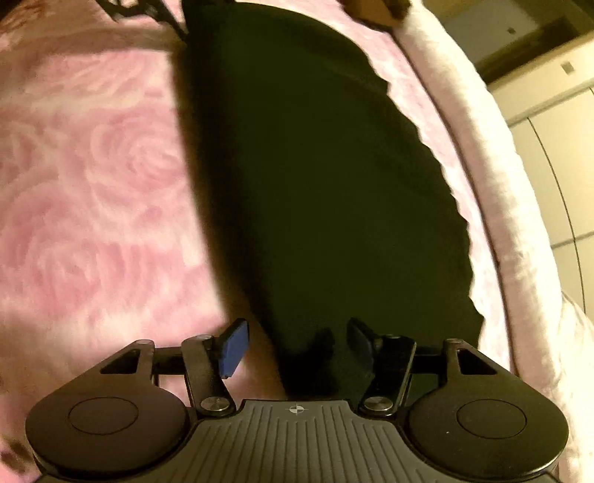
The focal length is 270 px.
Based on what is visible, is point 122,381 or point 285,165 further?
point 285,165

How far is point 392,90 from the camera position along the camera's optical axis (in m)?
0.376

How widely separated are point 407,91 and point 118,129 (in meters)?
0.480

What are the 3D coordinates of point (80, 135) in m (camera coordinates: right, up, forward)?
(-0.129, 0.074, 0.117)

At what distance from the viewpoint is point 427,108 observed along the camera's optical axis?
1.442ft

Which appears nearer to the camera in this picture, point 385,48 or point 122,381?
point 122,381

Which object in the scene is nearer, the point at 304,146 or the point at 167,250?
the point at 167,250

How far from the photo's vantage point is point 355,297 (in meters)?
0.175

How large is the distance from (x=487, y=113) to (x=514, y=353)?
1.770ft

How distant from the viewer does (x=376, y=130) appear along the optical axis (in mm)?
258

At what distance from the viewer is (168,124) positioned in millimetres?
153

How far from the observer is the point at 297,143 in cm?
19.2

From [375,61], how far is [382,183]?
1.043 feet

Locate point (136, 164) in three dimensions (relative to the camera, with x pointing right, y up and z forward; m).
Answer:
(-0.092, 0.056, 0.136)

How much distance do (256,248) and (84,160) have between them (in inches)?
4.63

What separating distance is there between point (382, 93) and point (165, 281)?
327mm

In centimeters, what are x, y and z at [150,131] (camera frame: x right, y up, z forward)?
(-9.1, 8.1, 14.5)

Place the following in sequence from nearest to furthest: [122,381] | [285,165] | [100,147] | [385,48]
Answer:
[122,381] → [100,147] → [285,165] → [385,48]

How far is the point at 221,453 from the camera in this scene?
0.140ft

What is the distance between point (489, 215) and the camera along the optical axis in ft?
1.498

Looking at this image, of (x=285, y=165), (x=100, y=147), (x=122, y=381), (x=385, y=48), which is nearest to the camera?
(x=122, y=381)

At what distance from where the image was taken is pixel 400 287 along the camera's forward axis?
0.203 metres

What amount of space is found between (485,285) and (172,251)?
48.0 centimetres
